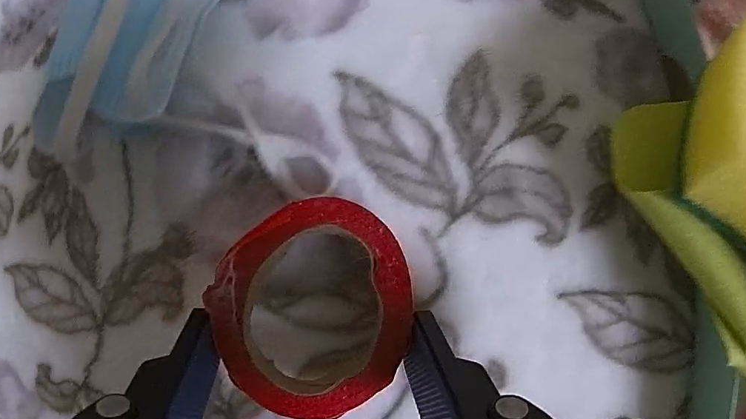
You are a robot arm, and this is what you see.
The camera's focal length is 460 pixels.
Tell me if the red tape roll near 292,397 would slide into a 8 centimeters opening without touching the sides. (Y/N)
Y

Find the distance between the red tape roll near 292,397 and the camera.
11.0 centimeters

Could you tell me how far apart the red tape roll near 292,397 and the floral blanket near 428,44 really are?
11.6 centimeters

